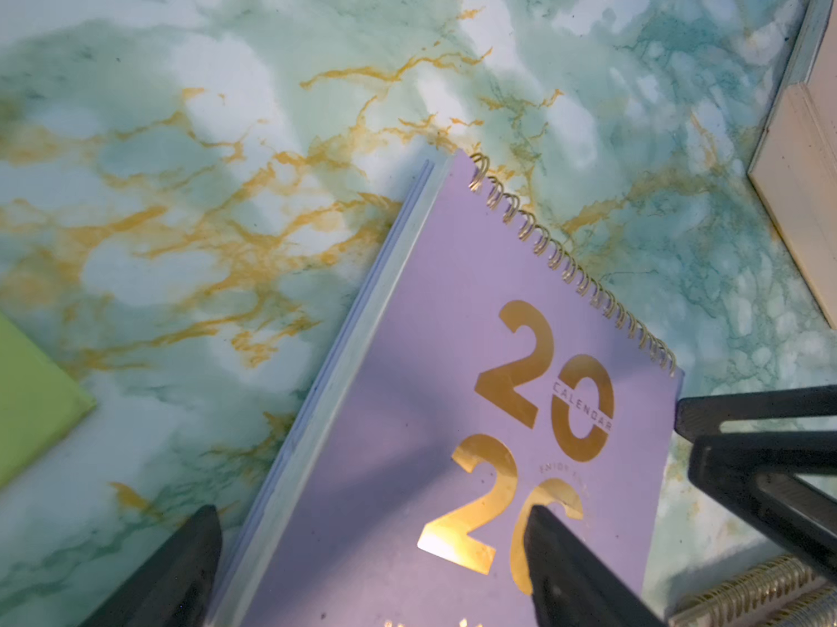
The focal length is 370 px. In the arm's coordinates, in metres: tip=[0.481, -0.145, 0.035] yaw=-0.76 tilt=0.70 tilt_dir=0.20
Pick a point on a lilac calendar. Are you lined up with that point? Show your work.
Lilac calendar: pixel (419, 462)
Going straight down, the gripper lands at: (353, 515)
Offset right in the picture ~ 0.020 m
Offset up in the picture ~ 0.011 m
Picture right, in the arm's axes = (cos(yaw), sin(yaw)) = (cos(-0.76), sin(-0.76)) = (0.725, -0.689)
Picture up, in the arm's axes = (-sin(yaw), cos(yaw)) = (0.689, 0.725)
Move = offset right * picture right + offset up * picture up = 0.020 * (0.725, -0.689) + 0.011 * (0.689, 0.725) = (0.022, -0.006) m
Goal = tip + move = (0.481, -0.145) + (0.022, -0.006) = (0.503, -0.151) m
Length of the move = sqrt(0.022**2 + (-0.006)**2) = 0.023 m
Lined up (within 0.02 m)? 0.023 >= 0.02, so no
